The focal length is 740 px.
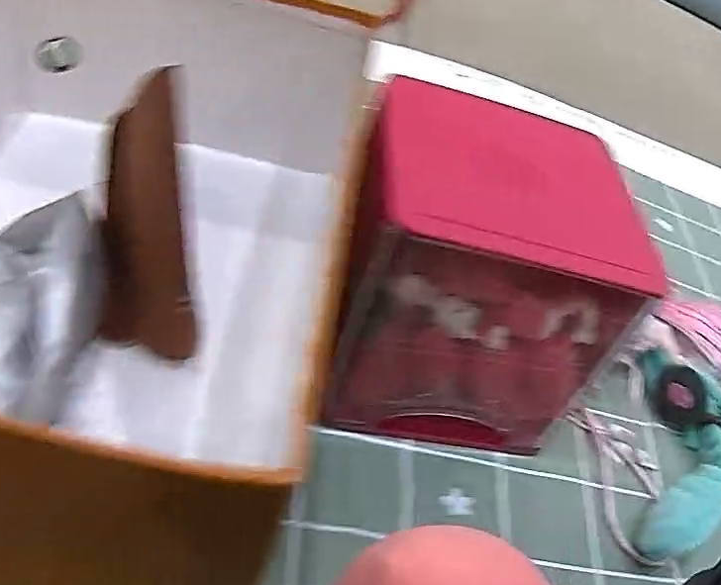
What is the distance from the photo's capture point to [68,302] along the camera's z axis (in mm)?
281

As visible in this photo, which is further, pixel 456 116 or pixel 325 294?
pixel 456 116

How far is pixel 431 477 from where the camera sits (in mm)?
316

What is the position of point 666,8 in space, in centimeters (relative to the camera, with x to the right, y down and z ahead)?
(44.0, -44.9, 99.8)

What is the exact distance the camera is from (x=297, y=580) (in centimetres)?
26.4

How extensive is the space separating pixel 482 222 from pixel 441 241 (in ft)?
0.07

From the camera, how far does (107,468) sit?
0.528 feet

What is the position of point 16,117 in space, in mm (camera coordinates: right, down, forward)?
(-207, -112, 406)

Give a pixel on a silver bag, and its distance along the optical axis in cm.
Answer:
[19,305], 28.0 cm

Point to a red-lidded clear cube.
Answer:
[494, 275]

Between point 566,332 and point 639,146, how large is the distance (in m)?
0.42

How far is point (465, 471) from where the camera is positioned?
0.32 m

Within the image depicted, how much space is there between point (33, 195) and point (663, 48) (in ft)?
2.59

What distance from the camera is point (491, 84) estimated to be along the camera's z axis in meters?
0.62

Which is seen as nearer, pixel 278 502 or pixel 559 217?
pixel 278 502

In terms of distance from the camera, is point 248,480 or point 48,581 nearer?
point 248,480

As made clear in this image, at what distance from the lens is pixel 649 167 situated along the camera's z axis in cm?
61.0

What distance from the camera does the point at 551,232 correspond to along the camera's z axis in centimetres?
27.0

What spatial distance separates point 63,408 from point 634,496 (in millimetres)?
271
